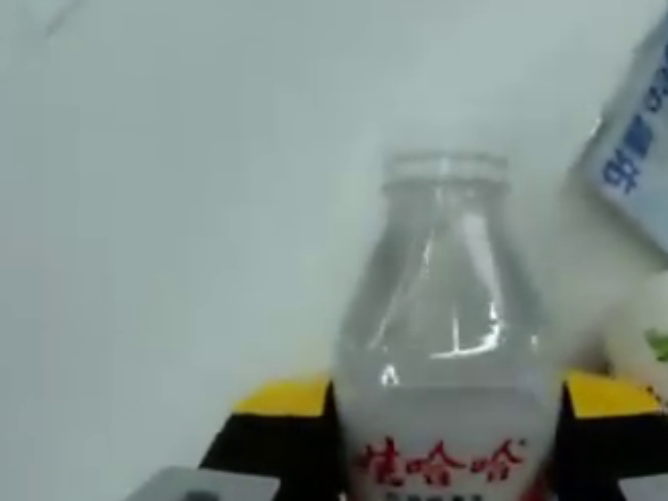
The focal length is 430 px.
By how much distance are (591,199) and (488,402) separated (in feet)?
0.29

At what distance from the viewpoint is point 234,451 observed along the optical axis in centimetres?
8.1

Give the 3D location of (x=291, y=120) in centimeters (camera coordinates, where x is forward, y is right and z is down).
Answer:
(14.4, -1.6, -4.4)

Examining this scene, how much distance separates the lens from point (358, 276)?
0.449 ft

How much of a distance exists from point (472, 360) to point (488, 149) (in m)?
0.08

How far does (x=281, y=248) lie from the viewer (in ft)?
0.46

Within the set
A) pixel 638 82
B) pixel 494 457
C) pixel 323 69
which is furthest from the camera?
pixel 323 69

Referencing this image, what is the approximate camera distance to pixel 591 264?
12.6cm

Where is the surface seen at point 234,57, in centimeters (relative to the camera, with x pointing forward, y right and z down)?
(14.9, -4.1, -7.0)

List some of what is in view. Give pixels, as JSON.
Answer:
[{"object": "clear water bottle", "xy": [443, 327]}]

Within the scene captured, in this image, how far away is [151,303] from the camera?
0.486 ft

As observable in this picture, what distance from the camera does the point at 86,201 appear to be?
0.15 meters

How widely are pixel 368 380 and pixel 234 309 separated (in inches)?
2.79

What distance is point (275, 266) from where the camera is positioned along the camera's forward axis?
5.57 inches

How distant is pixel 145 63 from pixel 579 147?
0.566ft

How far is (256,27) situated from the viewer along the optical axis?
0.487ft

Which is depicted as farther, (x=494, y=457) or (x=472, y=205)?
(x=472, y=205)

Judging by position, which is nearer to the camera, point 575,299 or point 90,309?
point 575,299
